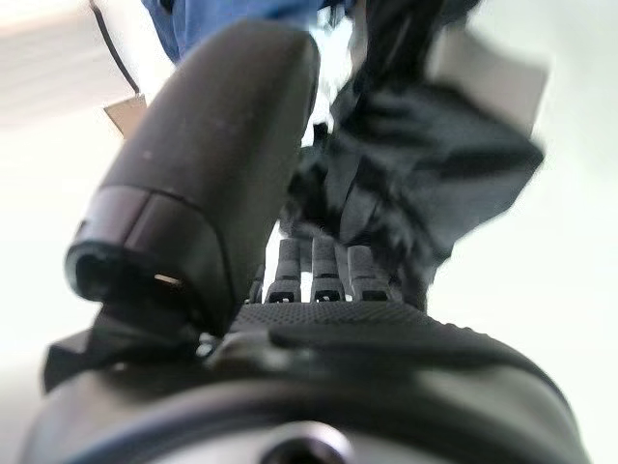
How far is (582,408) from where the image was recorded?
355 mm

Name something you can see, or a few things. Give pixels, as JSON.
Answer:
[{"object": "black cloth", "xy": [425, 165]}]

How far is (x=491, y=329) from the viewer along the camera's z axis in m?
0.39

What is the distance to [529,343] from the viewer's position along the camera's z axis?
0.36 meters

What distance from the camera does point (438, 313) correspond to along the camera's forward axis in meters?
0.42

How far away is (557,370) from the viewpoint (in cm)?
35.6

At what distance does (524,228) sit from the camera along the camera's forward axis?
31.7 cm

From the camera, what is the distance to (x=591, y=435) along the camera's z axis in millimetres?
362
